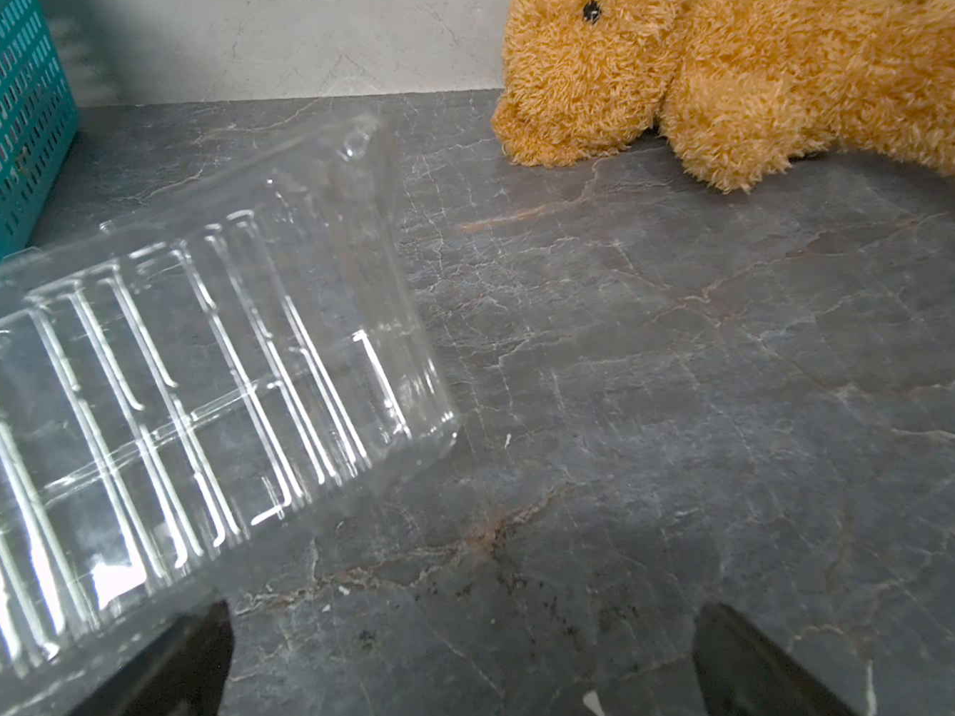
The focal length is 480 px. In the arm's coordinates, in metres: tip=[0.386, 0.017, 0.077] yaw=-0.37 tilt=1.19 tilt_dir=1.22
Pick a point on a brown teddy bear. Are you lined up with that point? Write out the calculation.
Brown teddy bear: at (777, 41)
Going straight down, the gripper lands at: (485, 688)
Gap right in the picture ≈ 0.156 m
Gap up in the picture ≈ 0.249 m
Picture right, in the arm's axes = (cos(yaw), sin(yaw)) = (cos(-0.37), sin(-0.37)) = (0.932, -0.362)
Picture up, in the arm's axes = (-sin(yaw), cos(yaw)) = (0.362, 0.932)
Move = gap right × picture right + gap up × picture up = 0.156 × (0.932, -0.362) + 0.249 × (0.362, 0.932) = (0.236, 0.176) m
New position = tip + move = (0.386, 0.017) + (0.236, 0.176) = (0.622, 0.193) m
Distance to move = √(0.236² + 0.176²) = 0.294 m
Lined up (within 0.02 m)? 0.294 ≥ 0.02, so no
